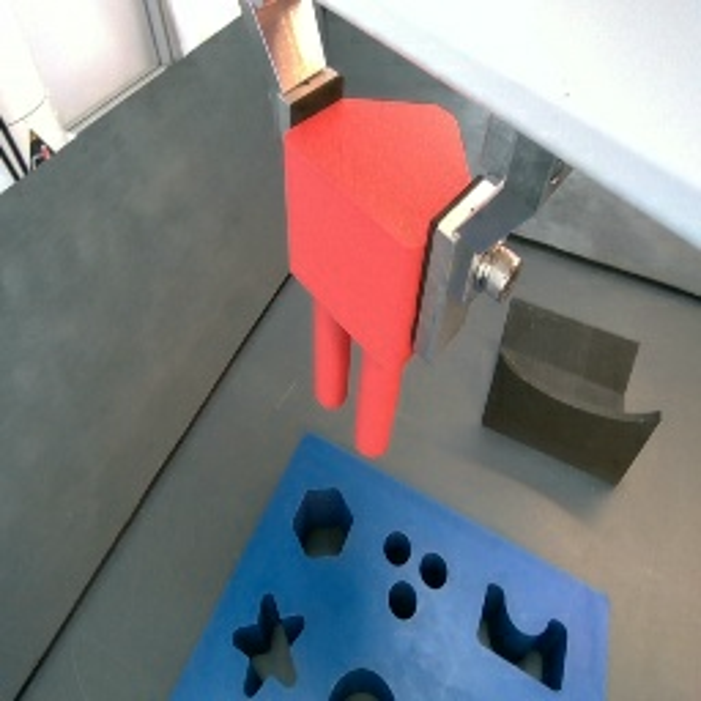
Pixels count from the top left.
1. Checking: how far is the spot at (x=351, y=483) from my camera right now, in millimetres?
323 mm
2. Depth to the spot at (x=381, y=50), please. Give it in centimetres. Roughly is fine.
59 cm
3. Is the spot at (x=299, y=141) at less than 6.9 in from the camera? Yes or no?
Yes
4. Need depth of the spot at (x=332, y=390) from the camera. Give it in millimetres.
193 mm
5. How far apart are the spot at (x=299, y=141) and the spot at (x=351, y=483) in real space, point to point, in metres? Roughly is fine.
0.23 m
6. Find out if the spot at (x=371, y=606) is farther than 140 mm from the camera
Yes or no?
Yes
